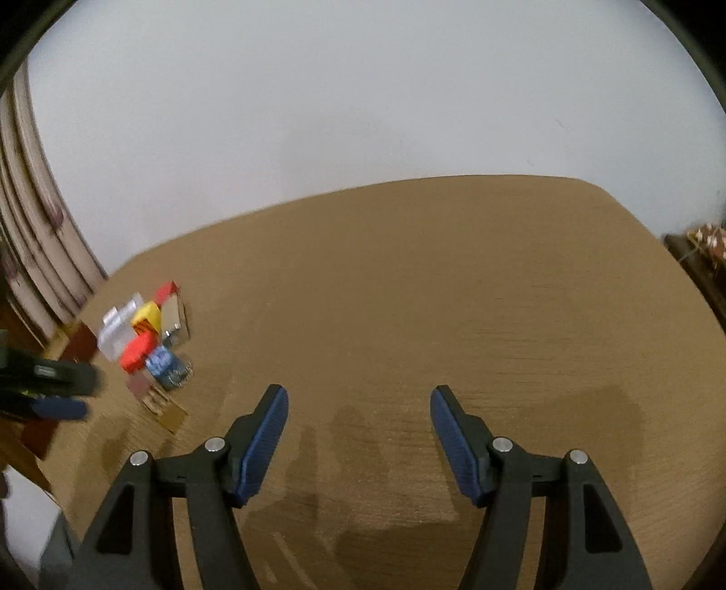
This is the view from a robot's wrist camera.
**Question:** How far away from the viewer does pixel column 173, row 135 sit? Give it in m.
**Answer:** 0.413 metres or so.

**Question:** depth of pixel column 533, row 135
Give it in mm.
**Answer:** Somewhere near 307 millimetres.

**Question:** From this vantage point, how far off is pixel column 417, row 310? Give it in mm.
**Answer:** Estimated at 193 millimetres.

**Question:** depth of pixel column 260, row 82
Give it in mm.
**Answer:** It's about 333 millimetres away.

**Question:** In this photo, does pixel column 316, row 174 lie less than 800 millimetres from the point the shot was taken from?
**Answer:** Yes.

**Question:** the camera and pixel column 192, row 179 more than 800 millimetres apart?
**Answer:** No.

